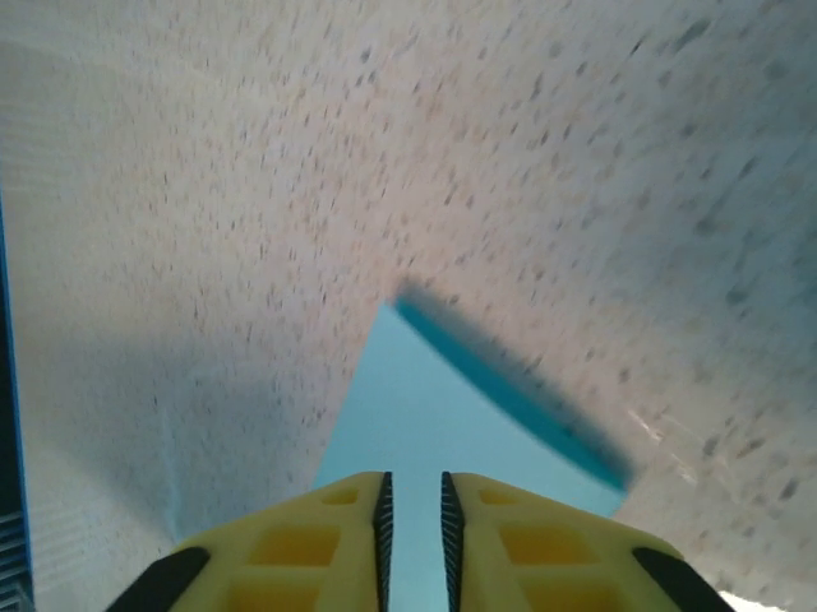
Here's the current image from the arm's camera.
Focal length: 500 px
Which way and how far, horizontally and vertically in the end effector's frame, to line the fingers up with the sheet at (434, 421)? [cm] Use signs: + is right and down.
(0.7, 3.7)
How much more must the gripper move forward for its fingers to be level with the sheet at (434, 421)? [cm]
6.8
